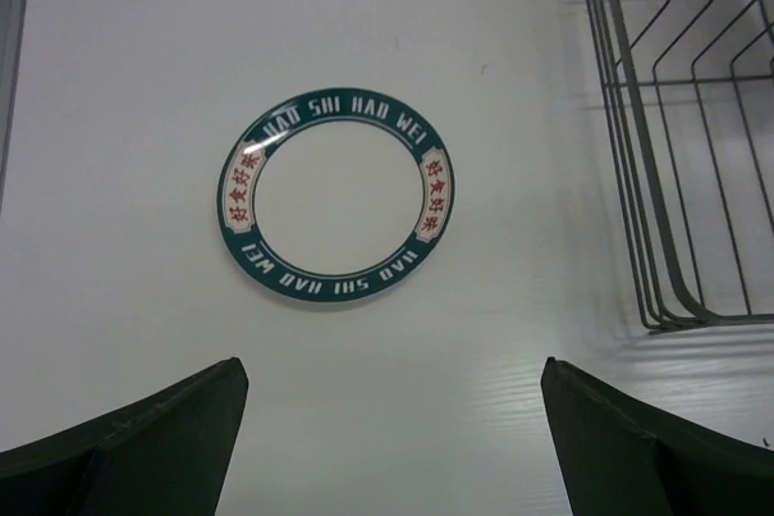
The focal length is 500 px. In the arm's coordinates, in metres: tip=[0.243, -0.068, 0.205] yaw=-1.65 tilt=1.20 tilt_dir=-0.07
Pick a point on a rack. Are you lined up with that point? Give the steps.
Rack: at (709, 82)
Spot straight below the gripper: (411, 432)
Error right in the picture ≈ 0.244 m
Error up in the picture ≈ 0.272 m
Picture right, in the arm's axes = (cos(yaw), sin(yaw)) = (cos(-1.65), sin(-1.65)) = (-0.079, -0.997)
Picture up, in the arm's axes = (-sin(yaw), cos(yaw)) = (0.997, -0.079)
Move = error right × picture right + error up × picture up = 0.244 × (-0.079, -0.997) + 0.272 × (0.997, -0.079) = (0.252, -0.265) m
New position = tip + move = (0.243, -0.068) + (0.252, -0.265) = (0.495, -0.333) m
Distance to move = √(0.252² + (-0.265)²) = 0.366 m
Lined up (within 0.02 m)? 0.366 ≥ 0.02, so no
